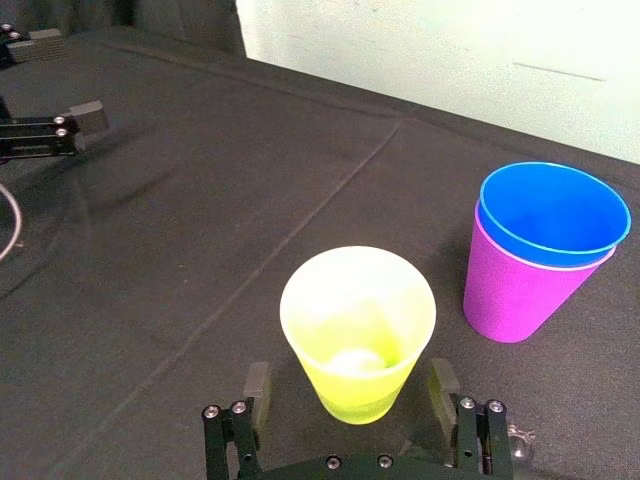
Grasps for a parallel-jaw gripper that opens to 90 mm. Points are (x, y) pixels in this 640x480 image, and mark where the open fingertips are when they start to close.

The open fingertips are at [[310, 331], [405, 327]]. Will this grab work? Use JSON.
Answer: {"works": false, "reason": "too_narrow"}

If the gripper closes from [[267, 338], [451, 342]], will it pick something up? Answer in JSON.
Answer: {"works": true}

